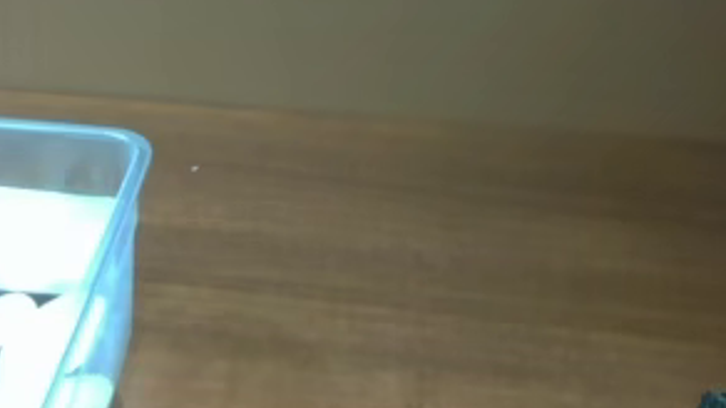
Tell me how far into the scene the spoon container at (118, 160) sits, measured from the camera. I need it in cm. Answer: Looks like 35.0 centimetres.
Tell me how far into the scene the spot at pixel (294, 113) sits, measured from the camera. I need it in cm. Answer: Looks like 63.4 centimetres.
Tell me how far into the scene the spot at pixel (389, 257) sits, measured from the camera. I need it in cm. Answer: Looks like 47.3 centimetres.
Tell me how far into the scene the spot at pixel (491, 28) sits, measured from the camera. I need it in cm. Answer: Looks like 60.5 centimetres.
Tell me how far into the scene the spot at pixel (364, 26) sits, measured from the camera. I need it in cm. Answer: Looks like 59.9 centimetres.
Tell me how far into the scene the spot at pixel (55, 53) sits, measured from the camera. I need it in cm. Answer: Looks like 60.1 centimetres.
